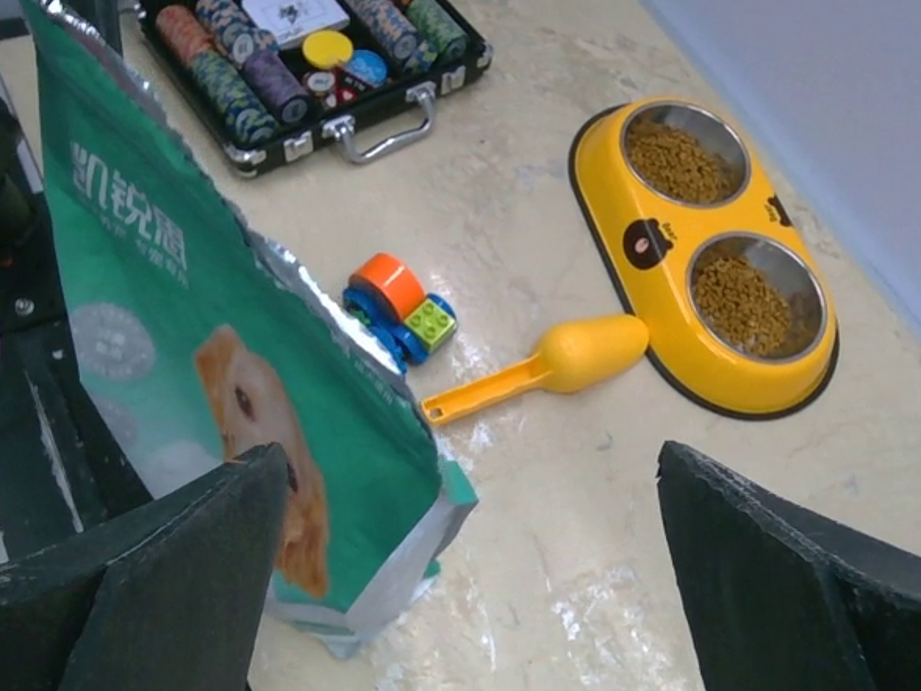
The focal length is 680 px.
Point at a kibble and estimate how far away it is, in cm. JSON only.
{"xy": [677, 168], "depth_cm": 70.8}
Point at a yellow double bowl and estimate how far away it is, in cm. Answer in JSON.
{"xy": [660, 235], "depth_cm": 63.8}
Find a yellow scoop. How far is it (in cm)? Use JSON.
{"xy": [590, 350], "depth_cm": 58.5}
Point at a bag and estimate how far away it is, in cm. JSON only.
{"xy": [172, 327], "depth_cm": 28.9}
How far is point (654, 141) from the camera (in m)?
0.715
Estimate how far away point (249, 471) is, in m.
0.124
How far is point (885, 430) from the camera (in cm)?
64.3
